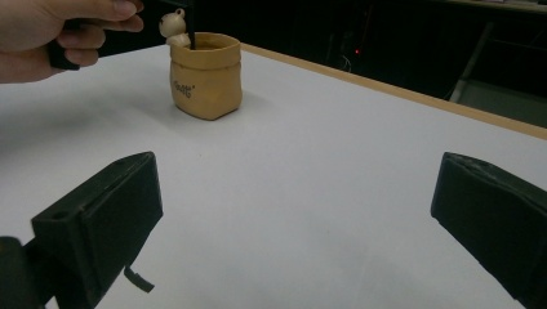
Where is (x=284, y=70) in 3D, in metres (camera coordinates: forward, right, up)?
(0.461, 0.020, 0.138)

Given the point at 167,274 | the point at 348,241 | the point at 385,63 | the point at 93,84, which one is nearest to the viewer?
the point at 167,274

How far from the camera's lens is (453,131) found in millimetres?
316

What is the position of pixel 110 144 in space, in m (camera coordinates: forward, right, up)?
(0.265, -0.154, 0.009)

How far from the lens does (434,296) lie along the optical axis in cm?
15.9

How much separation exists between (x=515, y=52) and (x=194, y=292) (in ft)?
5.392

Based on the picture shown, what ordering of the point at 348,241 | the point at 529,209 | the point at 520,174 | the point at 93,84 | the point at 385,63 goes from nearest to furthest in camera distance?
1. the point at 529,209
2. the point at 348,241
3. the point at 520,174
4. the point at 93,84
5. the point at 385,63

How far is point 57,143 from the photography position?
26.3 cm

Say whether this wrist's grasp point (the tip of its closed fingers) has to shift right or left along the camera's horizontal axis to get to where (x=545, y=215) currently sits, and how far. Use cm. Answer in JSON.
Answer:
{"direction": "right", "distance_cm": 4.8}

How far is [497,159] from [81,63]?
0.419m

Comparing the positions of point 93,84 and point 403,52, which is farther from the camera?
point 403,52

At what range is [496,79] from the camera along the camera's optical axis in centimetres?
131.2

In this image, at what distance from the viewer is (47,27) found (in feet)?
0.755

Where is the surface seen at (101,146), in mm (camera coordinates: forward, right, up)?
(263, -161, 8)

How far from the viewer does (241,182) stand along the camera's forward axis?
23.2 centimetres

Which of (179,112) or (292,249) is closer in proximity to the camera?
(292,249)

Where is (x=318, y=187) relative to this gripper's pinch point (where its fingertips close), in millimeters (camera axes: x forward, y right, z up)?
(119, 29, -21)

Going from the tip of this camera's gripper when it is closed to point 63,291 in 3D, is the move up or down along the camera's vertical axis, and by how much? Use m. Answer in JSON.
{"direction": "down", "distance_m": 0.022}

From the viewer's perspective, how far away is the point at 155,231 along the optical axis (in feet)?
0.613

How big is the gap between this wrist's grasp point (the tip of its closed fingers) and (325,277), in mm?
88

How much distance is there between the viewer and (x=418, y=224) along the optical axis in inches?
7.95

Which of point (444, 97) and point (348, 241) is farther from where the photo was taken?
point (444, 97)

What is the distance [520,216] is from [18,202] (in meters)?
0.277

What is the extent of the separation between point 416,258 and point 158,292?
0.158 meters

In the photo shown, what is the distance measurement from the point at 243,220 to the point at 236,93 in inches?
6.56

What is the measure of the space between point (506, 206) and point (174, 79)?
11.97 inches

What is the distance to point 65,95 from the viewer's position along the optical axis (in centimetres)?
34.5
